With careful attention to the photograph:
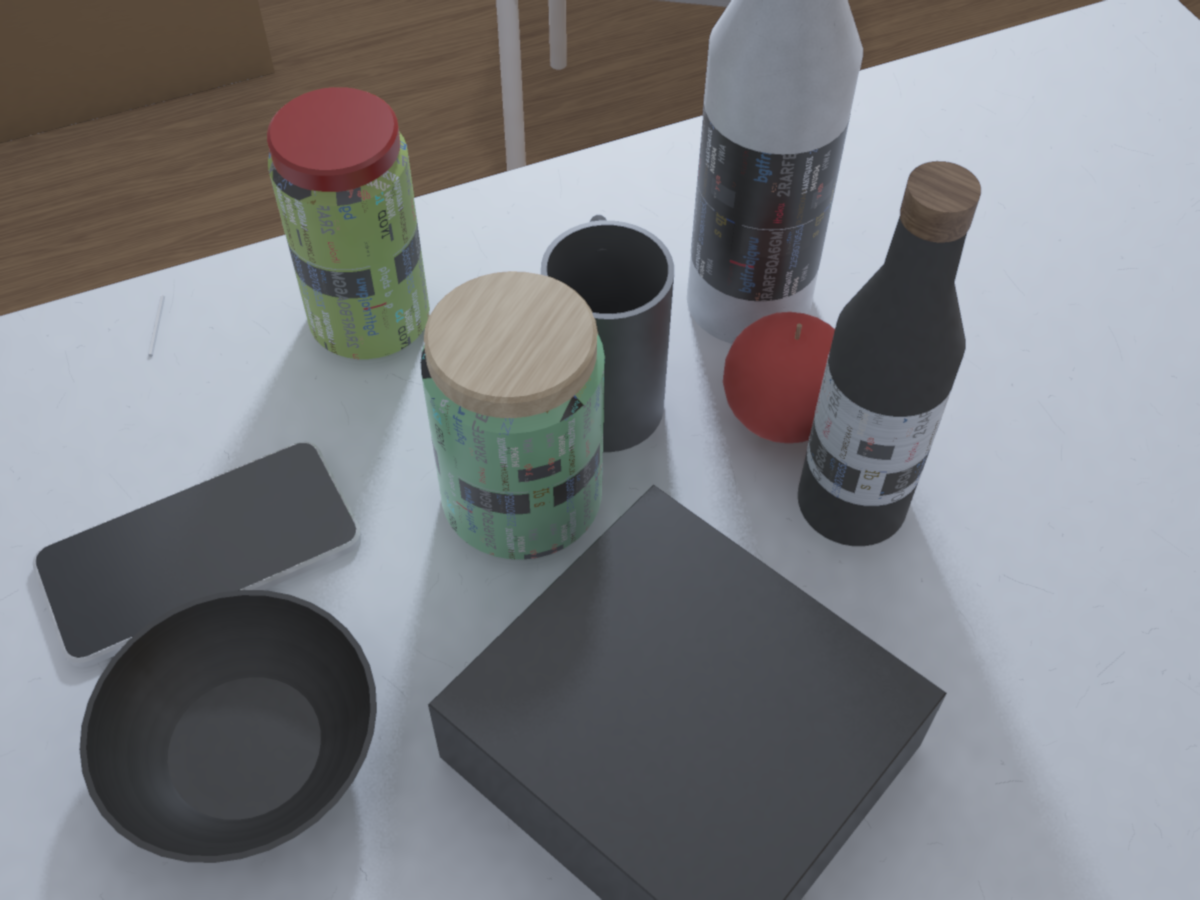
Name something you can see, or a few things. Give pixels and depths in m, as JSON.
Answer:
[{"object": "bowl", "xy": [228, 726], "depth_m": 0.647}, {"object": "bottle", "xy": [891, 367], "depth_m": 0.597}]

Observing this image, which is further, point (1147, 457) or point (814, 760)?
point (1147, 457)

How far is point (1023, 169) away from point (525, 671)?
50.9cm

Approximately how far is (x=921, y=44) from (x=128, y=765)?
6.753 ft

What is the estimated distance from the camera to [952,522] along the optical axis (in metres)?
0.723

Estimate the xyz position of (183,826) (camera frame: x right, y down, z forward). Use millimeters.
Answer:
(-190, 172, 610)

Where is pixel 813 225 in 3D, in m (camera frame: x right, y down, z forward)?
(0.115, -0.121, 0.724)

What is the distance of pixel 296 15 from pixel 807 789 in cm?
210.1

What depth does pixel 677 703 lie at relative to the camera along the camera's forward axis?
1.949 feet

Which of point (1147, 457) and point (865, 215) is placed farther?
point (865, 215)

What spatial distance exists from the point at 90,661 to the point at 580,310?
30.0 cm

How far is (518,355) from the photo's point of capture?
0.610 meters

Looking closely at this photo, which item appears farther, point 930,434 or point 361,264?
point 361,264

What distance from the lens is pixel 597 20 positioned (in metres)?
2.358

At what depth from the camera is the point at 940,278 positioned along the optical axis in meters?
0.566

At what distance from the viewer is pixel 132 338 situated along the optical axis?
793mm

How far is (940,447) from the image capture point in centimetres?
75.2

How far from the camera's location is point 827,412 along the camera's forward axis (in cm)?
65.0
